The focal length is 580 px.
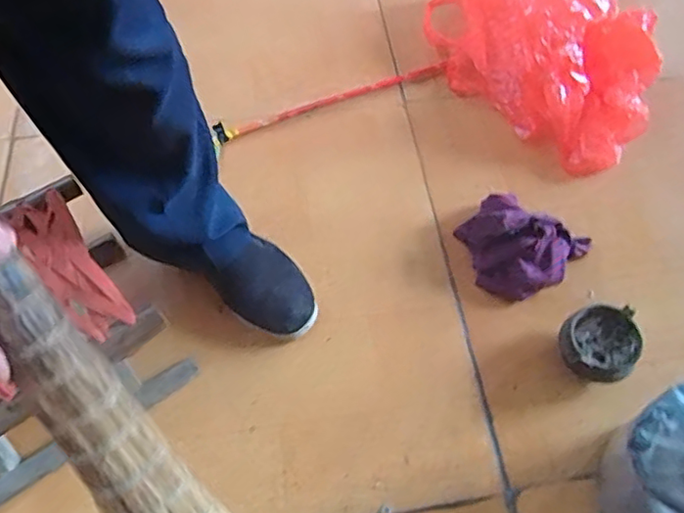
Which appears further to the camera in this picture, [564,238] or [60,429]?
[564,238]

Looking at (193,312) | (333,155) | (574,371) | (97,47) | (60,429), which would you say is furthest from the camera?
(333,155)

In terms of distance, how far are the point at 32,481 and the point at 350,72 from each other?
0.74 meters

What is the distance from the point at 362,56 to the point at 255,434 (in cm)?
66.8

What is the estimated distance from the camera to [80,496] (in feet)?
2.15

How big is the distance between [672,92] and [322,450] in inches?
35.81

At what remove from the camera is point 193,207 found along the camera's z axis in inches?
25.49

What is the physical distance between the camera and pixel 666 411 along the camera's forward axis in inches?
20.22

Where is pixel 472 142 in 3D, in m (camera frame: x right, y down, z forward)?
(0.207, -0.181, 0.909)

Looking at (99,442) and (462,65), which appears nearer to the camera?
(99,442)

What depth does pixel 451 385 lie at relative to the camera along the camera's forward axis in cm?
70.7

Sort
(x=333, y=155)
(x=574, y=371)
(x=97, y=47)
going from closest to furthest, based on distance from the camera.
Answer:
(x=97, y=47), (x=574, y=371), (x=333, y=155)

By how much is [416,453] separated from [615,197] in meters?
0.51

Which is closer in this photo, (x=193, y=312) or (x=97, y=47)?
(x=97, y=47)

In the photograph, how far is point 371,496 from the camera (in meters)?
0.64

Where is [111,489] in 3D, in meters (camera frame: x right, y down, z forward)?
(-0.133, 0.134, 0.344)

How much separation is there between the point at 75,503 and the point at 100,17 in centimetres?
50.9

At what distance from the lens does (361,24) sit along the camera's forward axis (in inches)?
42.02

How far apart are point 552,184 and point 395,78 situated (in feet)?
1.05

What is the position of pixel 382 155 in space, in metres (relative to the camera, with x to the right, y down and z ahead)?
(0.063, -0.159, 0.904)

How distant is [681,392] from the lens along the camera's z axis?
0.53 meters

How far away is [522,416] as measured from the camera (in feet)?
2.23

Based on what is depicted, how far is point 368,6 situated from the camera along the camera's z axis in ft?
3.55
